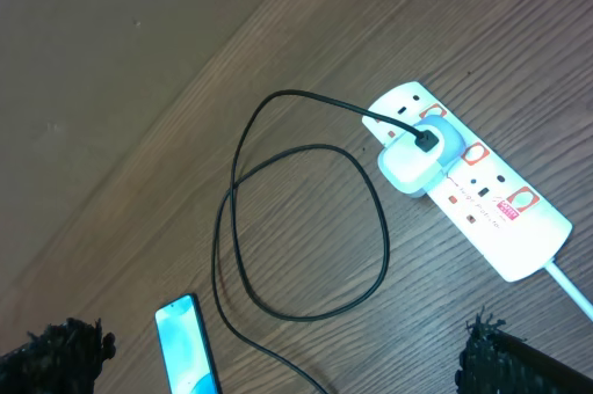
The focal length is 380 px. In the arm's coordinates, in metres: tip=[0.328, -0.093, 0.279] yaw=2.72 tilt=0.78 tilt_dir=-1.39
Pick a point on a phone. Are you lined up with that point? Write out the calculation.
Phone: at (181, 332)
Where the gripper would land, going straight down: (442, 294)
Error right in the image ≈ -0.317 m
Error up in the image ≈ -0.056 m
Image right, in the arm's axes = (cos(yaw), sin(yaw)) = (cos(2.72), sin(2.72)) = (-0.912, 0.409)
Image up, in the arm's axes = (-sin(yaw), cos(yaw)) = (-0.409, -0.912)
Move = error right · image right + error up · image up = -0.317 · (-0.912, 0.409) + (-0.056) · (-0.409, -0.912) = (0.312, -0.079) m
New position = tip + move = (0.328, -0.093) + (0.312, -0.079) = (0.640, -0.172) m
Length of the move = √(0.312² + (-0.079)²) = 0.322 m
Lined up (within 0.02 m)? 0.322 ≥ 0.02, so no
